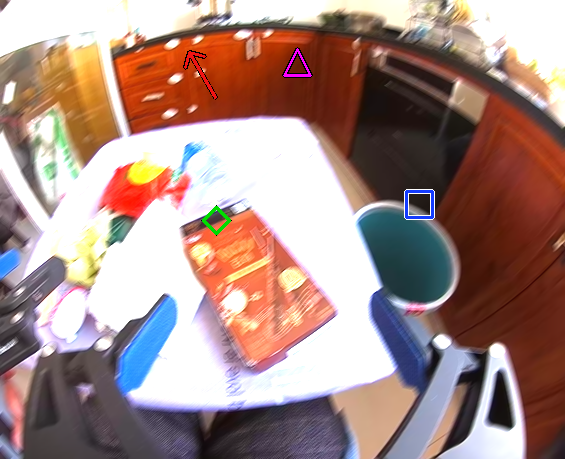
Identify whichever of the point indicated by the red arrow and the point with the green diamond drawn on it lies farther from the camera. The point indicated by the red arrow
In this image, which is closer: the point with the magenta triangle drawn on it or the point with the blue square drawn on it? The point with the blue square drawn on it
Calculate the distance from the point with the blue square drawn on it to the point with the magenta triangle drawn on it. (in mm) 1072 mm
